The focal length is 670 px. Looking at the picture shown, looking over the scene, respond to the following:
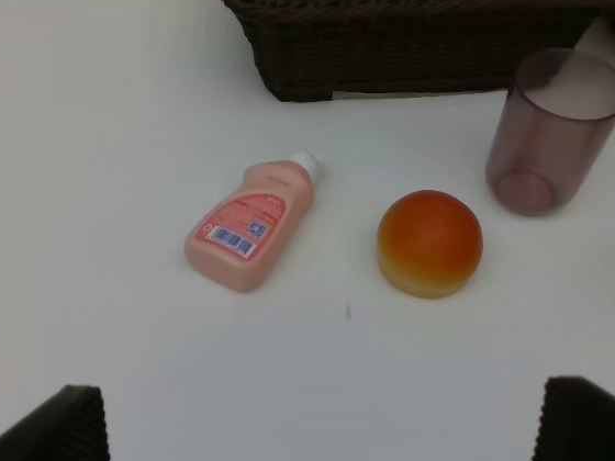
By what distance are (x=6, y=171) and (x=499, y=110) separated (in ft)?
1.298

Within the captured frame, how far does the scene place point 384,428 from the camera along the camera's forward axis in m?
0.380

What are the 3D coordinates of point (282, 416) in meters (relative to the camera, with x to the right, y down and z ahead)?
(-0.014, 0.107, 0.383)

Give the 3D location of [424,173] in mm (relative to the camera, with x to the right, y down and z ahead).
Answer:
(90, -43, 514)

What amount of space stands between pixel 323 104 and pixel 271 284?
191 mm

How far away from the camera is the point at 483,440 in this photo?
37.8cm

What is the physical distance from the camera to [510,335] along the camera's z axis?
16.66 inches

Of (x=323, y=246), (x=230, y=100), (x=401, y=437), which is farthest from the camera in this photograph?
(x=230, y=100)

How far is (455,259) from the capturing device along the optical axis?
0.412m

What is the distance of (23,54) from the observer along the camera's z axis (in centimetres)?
59.5

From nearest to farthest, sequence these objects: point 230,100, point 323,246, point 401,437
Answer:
point 401,437, point 323,246, point 230,100

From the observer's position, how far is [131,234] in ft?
1.529

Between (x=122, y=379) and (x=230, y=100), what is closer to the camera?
(x=122, y=379)

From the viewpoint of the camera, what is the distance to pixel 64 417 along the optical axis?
100mm

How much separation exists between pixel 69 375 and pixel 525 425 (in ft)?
0.872

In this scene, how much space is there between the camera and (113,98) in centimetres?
56.1

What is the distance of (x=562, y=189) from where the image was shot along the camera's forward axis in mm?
460

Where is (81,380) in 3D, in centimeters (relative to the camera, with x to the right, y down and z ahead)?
(-13.3, 8.8, 39.3)

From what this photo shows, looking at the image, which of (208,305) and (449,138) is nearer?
(208,305)

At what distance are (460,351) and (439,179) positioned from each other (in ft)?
0.490

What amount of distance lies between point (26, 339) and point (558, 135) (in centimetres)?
35.0

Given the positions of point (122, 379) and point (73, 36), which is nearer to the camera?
point (122, 379)

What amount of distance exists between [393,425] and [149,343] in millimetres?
155
